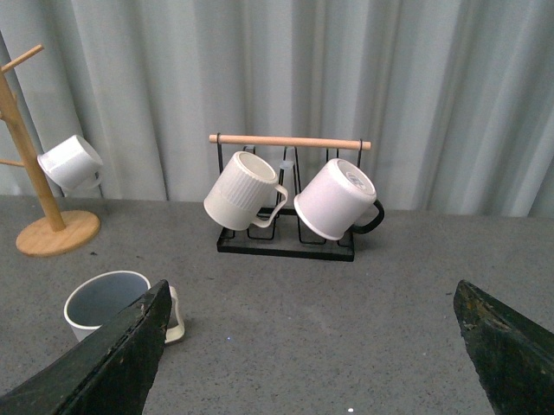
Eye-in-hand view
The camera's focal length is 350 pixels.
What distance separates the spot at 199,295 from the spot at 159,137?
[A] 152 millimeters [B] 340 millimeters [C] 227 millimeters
B
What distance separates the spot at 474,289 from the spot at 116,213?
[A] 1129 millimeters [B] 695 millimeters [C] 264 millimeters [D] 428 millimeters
B
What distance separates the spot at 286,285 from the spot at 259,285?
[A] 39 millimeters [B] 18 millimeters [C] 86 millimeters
A
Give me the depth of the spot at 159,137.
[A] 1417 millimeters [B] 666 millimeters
B
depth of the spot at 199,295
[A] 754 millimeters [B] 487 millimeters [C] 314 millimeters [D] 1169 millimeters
B
